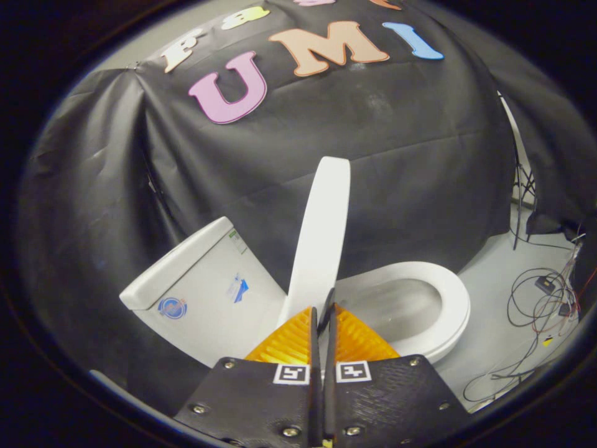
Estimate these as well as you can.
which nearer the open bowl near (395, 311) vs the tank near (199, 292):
The tank.
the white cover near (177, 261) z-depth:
12 inches.
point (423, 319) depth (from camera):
12 inches.
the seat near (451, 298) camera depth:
11 inches.
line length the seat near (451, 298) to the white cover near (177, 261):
19 inches.
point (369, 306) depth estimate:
17 inches.
